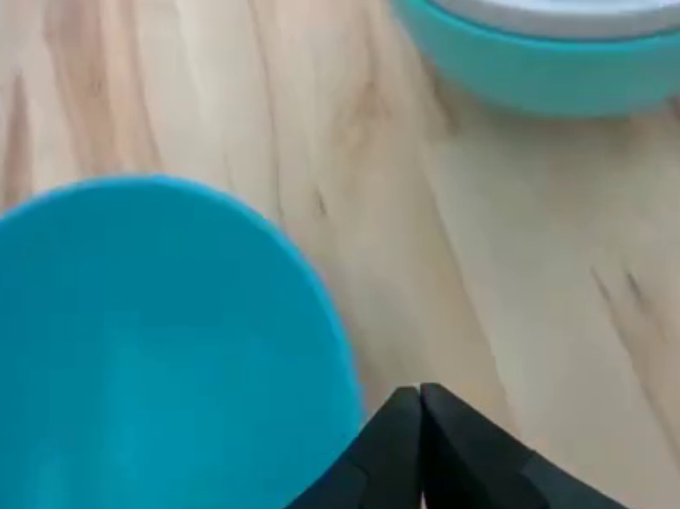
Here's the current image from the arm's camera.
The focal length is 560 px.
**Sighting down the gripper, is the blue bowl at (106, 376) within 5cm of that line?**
No

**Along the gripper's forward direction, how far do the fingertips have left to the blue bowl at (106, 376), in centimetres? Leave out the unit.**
7.5

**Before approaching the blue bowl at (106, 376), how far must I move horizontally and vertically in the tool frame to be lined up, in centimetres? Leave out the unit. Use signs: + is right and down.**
[-9.9, 3.0]

